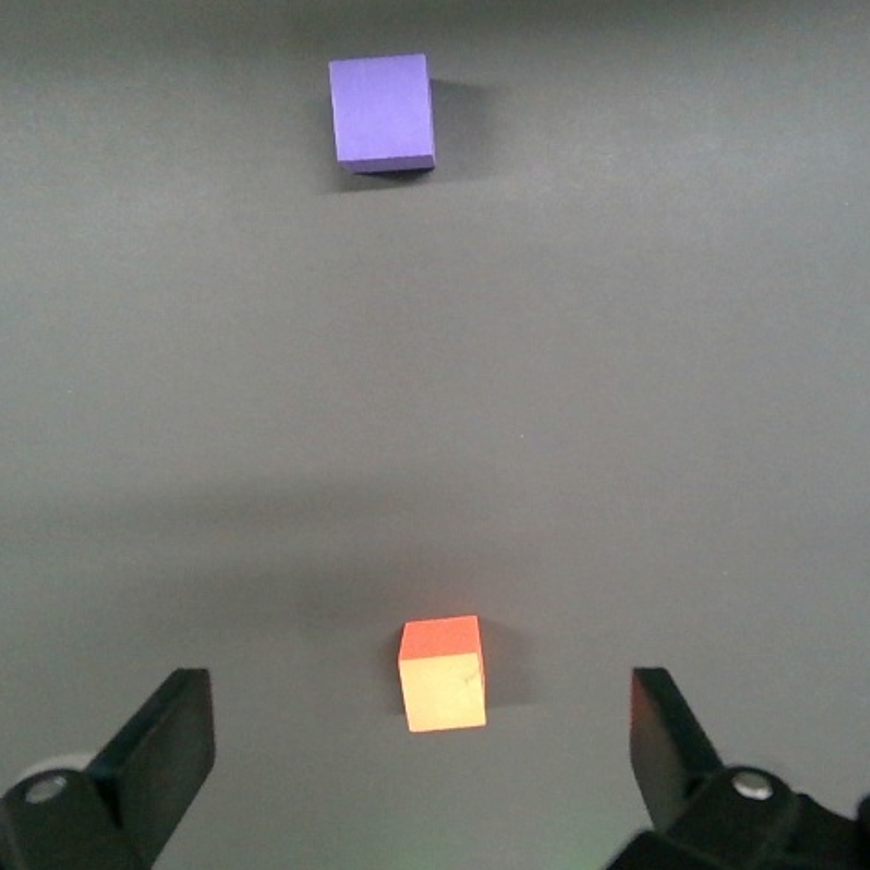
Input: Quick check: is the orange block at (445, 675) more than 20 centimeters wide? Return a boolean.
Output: False
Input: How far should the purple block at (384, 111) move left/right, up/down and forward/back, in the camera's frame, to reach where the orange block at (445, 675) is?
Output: 3.7 centimeters right, 38.1 centimeters down, 8.6 centimeters forward
